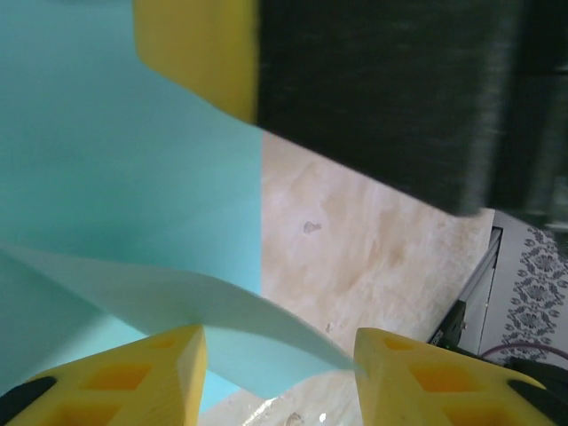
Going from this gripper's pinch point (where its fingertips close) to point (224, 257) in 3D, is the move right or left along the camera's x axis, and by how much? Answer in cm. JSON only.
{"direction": "left", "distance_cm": 2.1}

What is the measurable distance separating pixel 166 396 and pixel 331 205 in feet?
0.42

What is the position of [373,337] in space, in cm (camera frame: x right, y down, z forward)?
(2.2, 2.9, 8.2)

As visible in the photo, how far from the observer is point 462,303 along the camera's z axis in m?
0.46

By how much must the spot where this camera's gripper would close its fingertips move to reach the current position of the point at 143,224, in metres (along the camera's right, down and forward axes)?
(-0.040, -0.032, 0.008)

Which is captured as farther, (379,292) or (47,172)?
(379,292)

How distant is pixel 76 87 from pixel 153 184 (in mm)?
31

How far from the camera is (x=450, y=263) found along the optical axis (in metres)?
0.38

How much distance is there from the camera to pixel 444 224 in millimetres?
332

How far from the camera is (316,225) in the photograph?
170mm

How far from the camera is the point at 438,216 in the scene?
1.032 ft

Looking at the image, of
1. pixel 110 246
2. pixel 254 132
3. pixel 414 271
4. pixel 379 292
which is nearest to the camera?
pixel 110 246

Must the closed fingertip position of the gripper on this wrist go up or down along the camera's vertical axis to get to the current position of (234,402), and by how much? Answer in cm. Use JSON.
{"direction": "down", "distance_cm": 4.8}

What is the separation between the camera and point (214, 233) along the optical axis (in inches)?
4.85

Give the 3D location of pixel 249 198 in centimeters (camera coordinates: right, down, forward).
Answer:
(-1.1, -0.7, 13.2)

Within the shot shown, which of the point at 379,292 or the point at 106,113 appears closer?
the point at 106,113

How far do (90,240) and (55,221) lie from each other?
10 millimetres

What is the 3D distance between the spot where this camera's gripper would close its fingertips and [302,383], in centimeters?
11.6

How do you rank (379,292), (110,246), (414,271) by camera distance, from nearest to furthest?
(110,246)
(379,292)
(414,271)

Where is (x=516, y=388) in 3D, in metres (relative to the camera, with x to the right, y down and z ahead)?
(0.042, 0.031, 0.061)

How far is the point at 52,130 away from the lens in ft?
0.26

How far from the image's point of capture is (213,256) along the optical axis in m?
0.13

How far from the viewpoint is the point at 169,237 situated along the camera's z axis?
0.11 m

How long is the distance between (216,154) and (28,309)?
0.07 m

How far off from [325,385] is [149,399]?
184mm

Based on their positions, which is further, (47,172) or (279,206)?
(279,206)

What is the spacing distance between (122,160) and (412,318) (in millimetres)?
303
